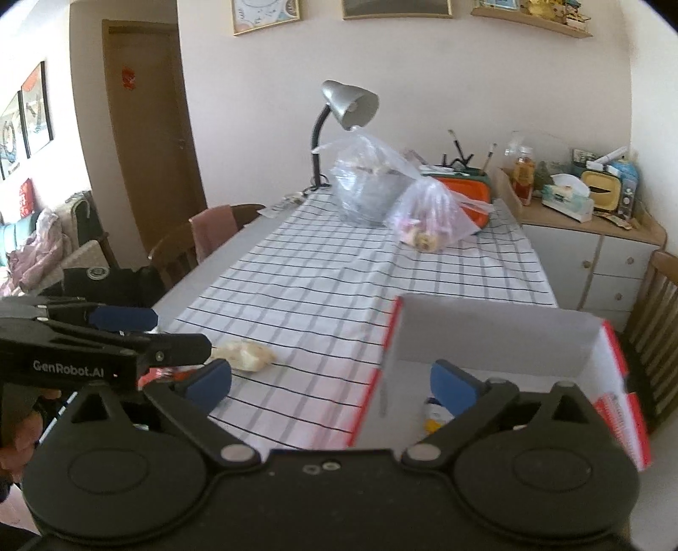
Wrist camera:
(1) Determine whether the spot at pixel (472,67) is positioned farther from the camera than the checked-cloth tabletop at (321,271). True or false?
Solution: True
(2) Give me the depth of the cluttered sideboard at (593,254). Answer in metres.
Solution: 0.708 m or so.
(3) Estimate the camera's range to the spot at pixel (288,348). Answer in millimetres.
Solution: The spot at pixel (288,348) sits about 466 mm away.
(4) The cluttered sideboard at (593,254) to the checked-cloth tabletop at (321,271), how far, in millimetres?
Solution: Close to 816 mm.
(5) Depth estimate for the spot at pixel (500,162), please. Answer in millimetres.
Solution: The spot at pixel (500,162) sits about 951 mm away.
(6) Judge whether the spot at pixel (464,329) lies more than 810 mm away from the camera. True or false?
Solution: False
